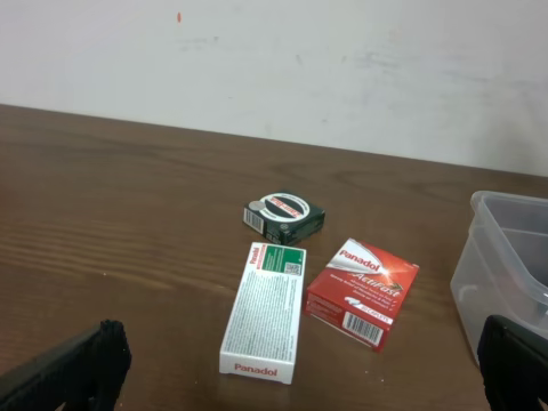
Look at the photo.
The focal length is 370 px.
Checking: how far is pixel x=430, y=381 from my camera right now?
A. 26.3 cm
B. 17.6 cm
A.

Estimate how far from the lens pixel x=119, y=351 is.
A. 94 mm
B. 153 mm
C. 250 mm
A.

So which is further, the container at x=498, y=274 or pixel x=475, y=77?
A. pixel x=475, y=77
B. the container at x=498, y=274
A.

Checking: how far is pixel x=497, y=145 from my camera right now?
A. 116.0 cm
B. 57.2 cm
B.

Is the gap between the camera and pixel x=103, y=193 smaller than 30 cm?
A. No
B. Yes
A.

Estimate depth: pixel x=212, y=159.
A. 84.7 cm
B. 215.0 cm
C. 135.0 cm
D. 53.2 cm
D.

